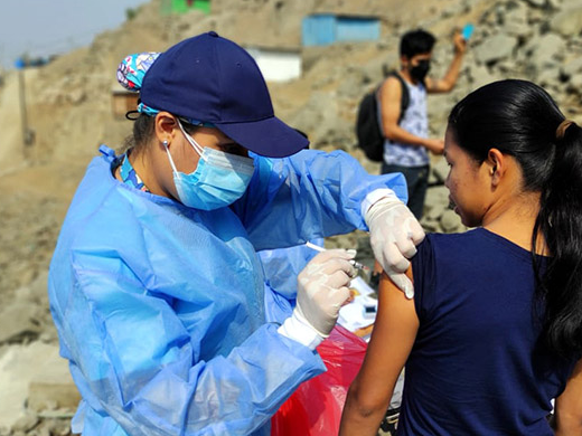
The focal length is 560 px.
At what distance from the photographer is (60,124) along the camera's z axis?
24452 millimetres

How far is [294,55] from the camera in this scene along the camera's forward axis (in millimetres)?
23413

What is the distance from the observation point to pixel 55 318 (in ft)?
4.82

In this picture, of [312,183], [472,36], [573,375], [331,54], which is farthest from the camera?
[331,54]

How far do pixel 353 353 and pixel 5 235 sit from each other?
12.8 m

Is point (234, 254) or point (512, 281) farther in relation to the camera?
point (234, 254)

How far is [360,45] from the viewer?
20.7m

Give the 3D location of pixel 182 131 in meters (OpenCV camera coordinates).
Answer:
(-0.30, -0.24, 1.56)

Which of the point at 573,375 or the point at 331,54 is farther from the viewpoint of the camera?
the point at 331,54

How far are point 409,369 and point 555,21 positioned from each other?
8.91 meters

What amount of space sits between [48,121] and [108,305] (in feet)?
88.4

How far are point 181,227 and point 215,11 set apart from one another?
37.8 meters

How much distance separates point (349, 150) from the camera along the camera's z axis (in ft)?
27.3

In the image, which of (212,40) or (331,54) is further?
(331,54)

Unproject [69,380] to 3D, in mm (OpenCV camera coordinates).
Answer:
(-1600, 1183, 4149)

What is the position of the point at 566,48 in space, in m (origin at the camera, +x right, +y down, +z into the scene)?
(4.12, -2.53, 8.04)

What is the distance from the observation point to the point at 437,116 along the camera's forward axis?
27.0 ft

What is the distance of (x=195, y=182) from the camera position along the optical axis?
1589mm

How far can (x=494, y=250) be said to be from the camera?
116 centimetres

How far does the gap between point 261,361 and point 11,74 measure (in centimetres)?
3715

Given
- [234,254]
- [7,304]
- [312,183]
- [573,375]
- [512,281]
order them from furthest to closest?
[7,304], [312,183], [234,254], [573,375], [512,281]

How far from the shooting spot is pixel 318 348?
2.01 m

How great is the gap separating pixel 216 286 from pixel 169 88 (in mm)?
542
